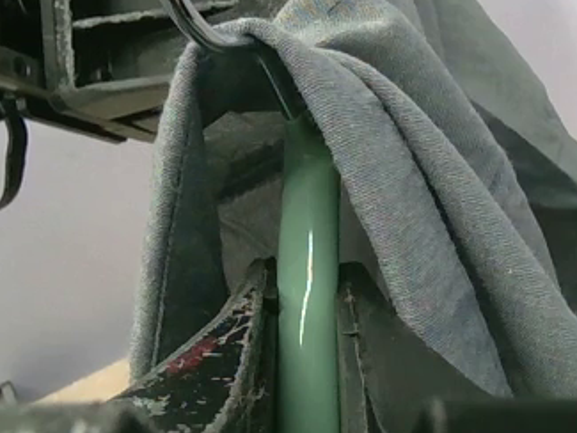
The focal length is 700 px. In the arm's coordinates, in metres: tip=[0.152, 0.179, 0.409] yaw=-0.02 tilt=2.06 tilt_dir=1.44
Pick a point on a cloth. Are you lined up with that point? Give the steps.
Cloth: pixel (441, 157)
Going straight down, the gripper lands at: (316, 274)
Gap right in the image ~ 0.028 m
Gap up in the image ~ -0.010 m (as if seen from straight overhead; perspective puts the point's pixel above the landing spot)
Image right, in the arm's axes = (cos(yaw), sin(yaw)) = (cos(-0.02), sin(-0.02)) = (1.000, -0.020)
Image up, in the arm's axes = (-sin(yaw), cos(yaw)) = (0.020, 1.000)
Move = gap right * image right + gap up * image up = 0.028 * (1.000, -0.020) + (-0.010) * (0.020, 1.000) = (0.028, -0.011) m
New position = tip + move = (0.152, 0.179) + (0.028, -0.011) = (0.180, 0.168) m
Length of the move = sqrt(0.028**2 + (-0.011)**2) = 0.030 m
Lined up (within 0.02 m)? 0.030 >= 0.02, so no
